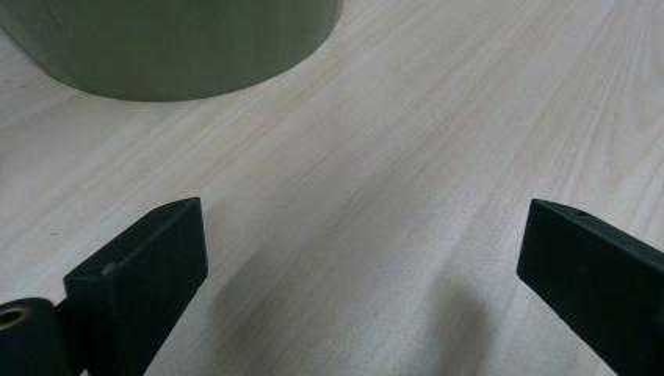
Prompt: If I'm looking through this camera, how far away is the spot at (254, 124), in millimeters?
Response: 139 millimeters

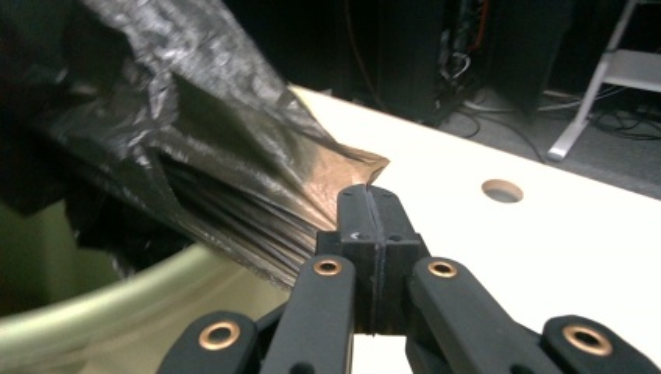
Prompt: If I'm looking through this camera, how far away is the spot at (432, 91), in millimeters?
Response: 1643 millimeters

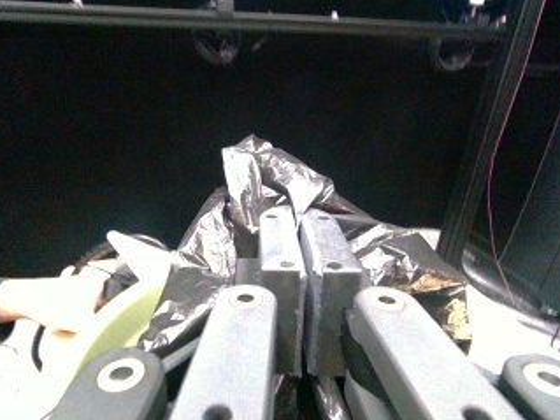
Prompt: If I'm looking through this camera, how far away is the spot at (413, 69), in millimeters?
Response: 1348 millimeters

